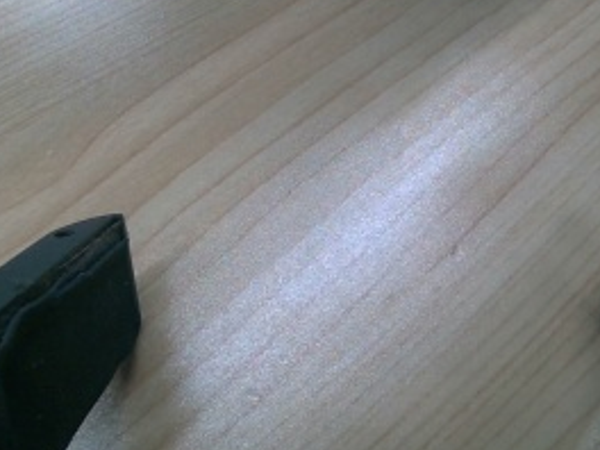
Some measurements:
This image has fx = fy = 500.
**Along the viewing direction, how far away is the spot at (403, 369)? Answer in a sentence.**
Looking through the camera, the spot at (403, 369) is about 93 millimeters away.

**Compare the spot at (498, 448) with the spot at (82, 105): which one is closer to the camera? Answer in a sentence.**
Between the spot at (82, 105) and the spot at (498, 448), the nearer to the camera turns out to be the spot at (498, 448).

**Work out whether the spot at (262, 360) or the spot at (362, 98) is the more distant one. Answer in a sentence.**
Of the spot at (262, 360) and the spot at (362, 98), the one farther from the camera is the spot at (362, 98).

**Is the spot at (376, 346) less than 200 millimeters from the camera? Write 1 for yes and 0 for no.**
1

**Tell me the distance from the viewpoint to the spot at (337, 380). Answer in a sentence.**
The camera is separated from the spot at (337, 380) by 93 millimeters.

